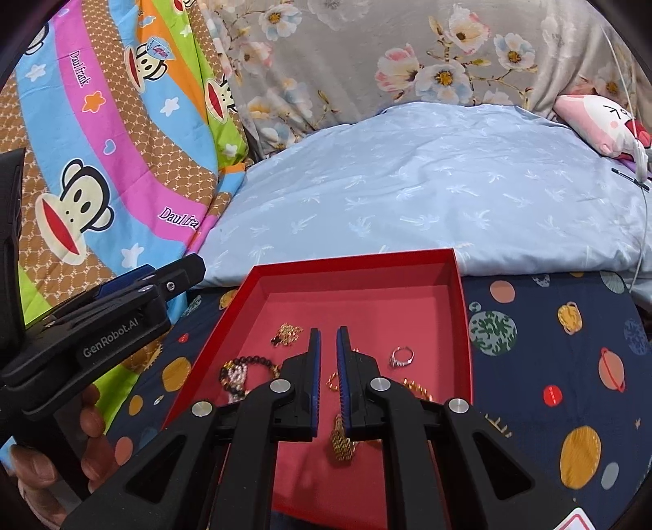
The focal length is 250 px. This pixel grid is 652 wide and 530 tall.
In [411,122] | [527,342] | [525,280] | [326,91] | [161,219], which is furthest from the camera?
[326,91]

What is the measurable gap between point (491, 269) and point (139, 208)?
2.135ft

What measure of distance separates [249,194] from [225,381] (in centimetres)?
49.9

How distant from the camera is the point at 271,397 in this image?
7.1cm

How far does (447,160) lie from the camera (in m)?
0.440

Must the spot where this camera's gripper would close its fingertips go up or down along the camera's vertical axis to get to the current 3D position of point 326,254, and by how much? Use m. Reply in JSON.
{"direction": "up", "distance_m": 0.062}

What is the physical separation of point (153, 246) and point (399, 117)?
34.05 inches

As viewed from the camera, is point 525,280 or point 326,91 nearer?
point 525,280

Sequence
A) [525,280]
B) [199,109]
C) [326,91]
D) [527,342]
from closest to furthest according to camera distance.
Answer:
[527,342] → [525,280] → [199,109] → [326,91]

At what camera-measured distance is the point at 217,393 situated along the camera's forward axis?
0.234 m

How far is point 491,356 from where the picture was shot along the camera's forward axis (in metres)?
0.181

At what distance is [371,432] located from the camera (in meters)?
0.065

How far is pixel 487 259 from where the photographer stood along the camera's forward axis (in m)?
0.228

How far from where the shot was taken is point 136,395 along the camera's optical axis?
263 mm

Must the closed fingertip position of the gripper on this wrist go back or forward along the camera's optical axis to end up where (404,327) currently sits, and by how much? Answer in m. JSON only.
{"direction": "forward", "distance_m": 0.108}

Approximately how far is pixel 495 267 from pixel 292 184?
1.499 feet

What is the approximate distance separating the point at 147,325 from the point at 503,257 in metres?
0.296

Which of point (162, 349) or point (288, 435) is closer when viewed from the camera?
point (288, 435)

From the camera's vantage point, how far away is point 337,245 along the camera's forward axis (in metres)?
0.322

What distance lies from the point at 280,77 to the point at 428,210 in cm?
86.9

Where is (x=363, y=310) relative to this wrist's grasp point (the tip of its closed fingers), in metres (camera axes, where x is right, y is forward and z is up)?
(0.038, 0.141, -0.002)

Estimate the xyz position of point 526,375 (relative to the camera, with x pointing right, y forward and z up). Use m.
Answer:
(0.169, 0.152, -0.086)

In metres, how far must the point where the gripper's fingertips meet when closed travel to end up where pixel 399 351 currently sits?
0.117

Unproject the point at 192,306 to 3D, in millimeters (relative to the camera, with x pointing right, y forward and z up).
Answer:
(-233, 392, -55)

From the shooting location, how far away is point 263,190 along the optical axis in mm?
583

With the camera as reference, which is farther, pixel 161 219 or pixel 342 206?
pixel 161 219

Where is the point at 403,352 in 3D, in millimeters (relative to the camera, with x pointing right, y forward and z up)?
(69, 217, -72)
